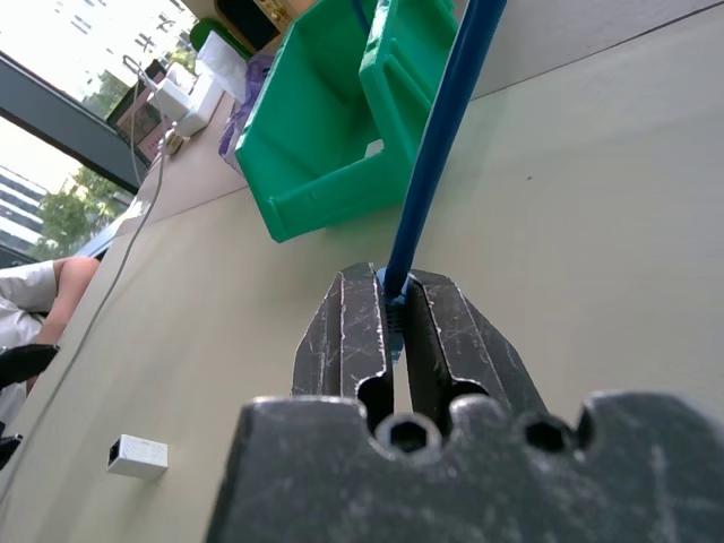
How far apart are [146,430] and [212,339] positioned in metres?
0.092

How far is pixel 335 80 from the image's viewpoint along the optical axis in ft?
1.192

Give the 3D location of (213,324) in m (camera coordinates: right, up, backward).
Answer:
(-0.119, -0.044, -0.368)

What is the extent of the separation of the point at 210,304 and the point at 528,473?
1.234 ft

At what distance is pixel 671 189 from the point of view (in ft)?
0.549

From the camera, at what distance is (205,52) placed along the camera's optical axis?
0.411 metres

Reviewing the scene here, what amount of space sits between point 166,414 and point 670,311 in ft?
1.108

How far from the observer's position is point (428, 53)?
10.31 inches

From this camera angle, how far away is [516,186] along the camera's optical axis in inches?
8.70

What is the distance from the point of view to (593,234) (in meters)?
0.181

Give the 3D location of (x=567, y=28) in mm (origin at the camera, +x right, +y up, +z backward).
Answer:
(117, 134, -245)

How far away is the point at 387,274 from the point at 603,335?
0.109 metres

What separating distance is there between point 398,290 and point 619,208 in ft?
0.438

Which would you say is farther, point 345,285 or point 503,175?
point 503,175

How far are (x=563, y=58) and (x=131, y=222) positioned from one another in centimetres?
68.9

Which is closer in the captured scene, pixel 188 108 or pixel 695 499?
pixel 695 499

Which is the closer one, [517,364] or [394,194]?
[517,364]

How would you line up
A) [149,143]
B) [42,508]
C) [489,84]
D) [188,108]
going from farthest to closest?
1. [149,143]
2. [188,108]
3. [42,508]
4. [489,84]

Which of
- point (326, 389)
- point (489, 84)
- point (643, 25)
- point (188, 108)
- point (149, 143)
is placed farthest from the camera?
point (149, 143)

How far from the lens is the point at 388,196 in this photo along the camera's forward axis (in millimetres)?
257

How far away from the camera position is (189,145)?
0.707 meters

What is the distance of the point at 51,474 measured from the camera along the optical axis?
1.473 ft

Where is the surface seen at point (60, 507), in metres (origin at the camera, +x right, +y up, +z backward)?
(-0.266, -0.213, -0.395)
